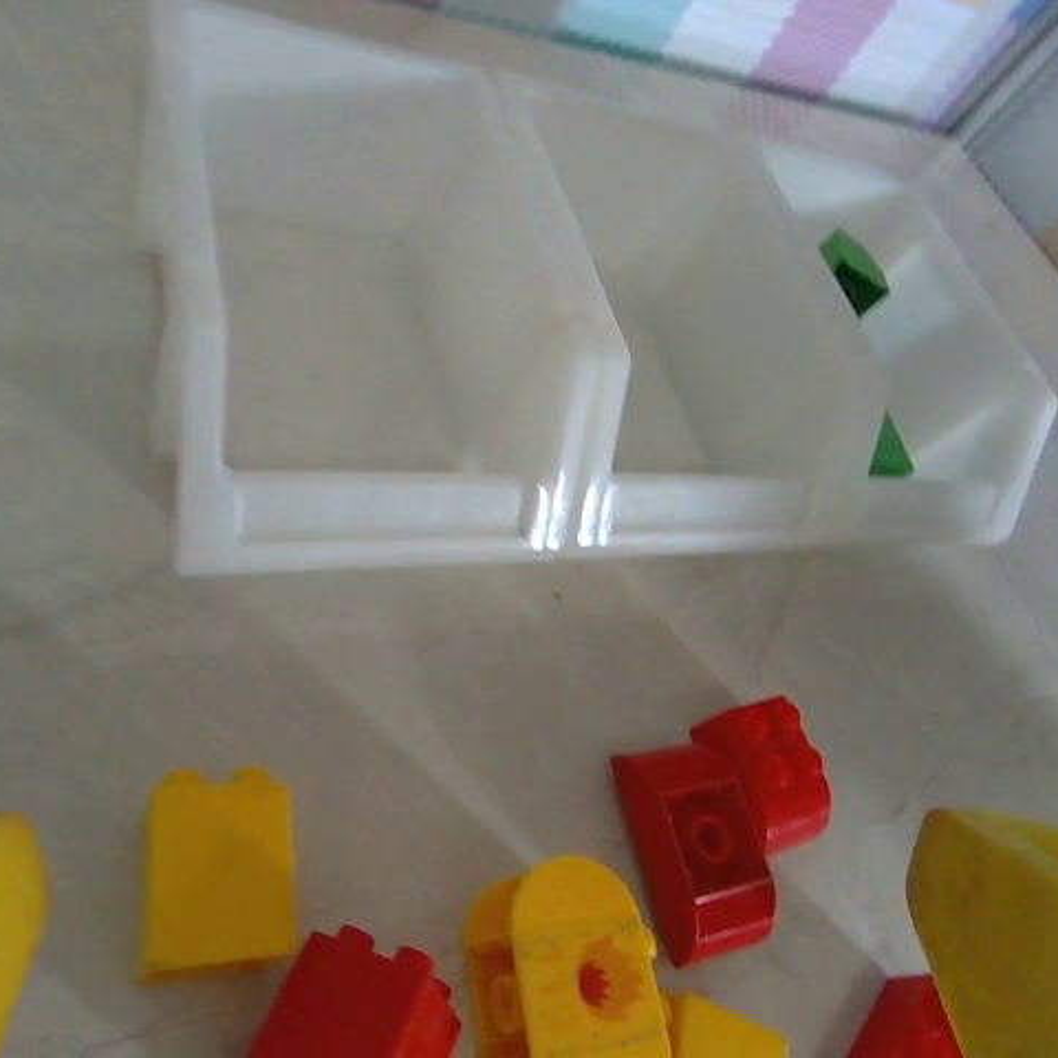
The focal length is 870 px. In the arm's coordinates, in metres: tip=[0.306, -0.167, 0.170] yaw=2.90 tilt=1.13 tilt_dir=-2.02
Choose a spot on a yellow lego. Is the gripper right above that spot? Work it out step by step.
Yellow lego: pixel (219, 887)
Spot straight below the gripper: (219, 1022)
Gap right in the picture ~ -0.010 m
Gap up in the picture ~ 0.023 m
Picture right, in the arm's axes = (cos(yaw), sin(yaw)) = (cos(2.90), sin(2.90)) = (-0.971, 0.239)
Picture up, in the arm's axes = (-sin(yaw), cos(yaw)) = (-0.239, -0.971)
Move = gap right * picture right + gap up * picture up = -0.010 * (-0.971, 0.239) + 0.023 * (-0.239, -0.971) = (0.004, -0.025) m
Goal = tip + move = (0.306, -0.167) + (0.004, -0.025) = (0.310, -0.192) m
Length of the move = sqrt(0.004**2 + (-0.025)**2) = 0.025 m
Lined up (within 0.02 m)? 0.025 >= 0.02, so no
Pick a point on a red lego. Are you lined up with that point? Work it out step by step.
Red lego: pixel (351, 1001)
Spot straight below the gripper: (219, 1022)
Gap right in the picture ~ 0.022 m
Gap up in the picture ~ 0.002 m
Picture right, in the arm's axes = (cos(yaw), sin(yaw)) = (cos(2.90), sin(2.90)) = (-0.971, 0.239)
Picture up, in the arm's axes = (-sin(yaw), cos(yaw)) = (-0.239, -0.971)
Move = gap right * picture right + gap up * picture up = 0.022 * (-0.971, 0.239) + 0.002 * (-0.239, -0.971) = (-0.022, 0.003) m
Goal = tip + move = (0.306, -0.167) + (-0.022, 0.003) = (0.284, -0.164) m
Length of the move = sqrt((-0.022)**2 + 0.003**2) = 0.022 m
Lined up (within 0.02 m)? 0.022 >= 0.02, so no
